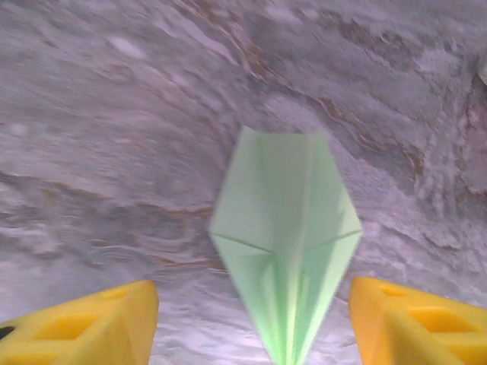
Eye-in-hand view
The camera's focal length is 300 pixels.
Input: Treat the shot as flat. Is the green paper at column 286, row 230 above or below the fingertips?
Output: Above.
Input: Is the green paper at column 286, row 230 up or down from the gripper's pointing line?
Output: Down.
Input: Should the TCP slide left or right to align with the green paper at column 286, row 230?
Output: Right.
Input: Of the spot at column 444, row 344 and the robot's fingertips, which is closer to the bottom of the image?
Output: The spot at column 444, row 344.
